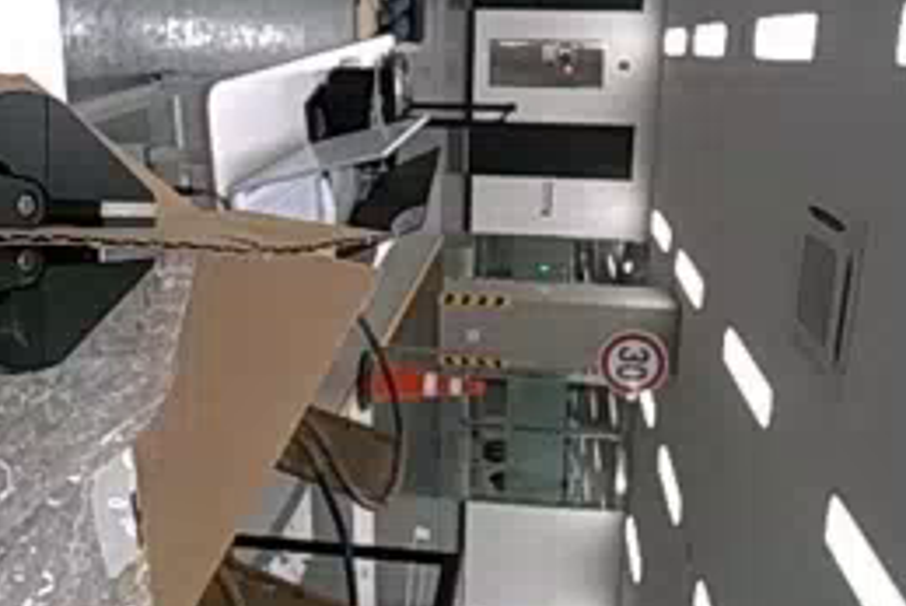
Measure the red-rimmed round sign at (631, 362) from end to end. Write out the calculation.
Real size ≈ 43.3 cm
Edge pixels: (603, 362), (666, 362)
Size in the image = 666 - 603 = 63 px
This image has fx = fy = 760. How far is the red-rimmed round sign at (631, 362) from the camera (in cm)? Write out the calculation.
Distance = focal length * real size / size in the image = 760 * 43.3 / 63 = 522.3 cm
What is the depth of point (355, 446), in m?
2.275
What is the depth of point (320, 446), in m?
1.995
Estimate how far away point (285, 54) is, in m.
3.391
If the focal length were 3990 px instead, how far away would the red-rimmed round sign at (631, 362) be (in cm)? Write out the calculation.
Distance = focal length * real size / size in the image = 3990 * 43.3 / 63 = 2742.3 cm
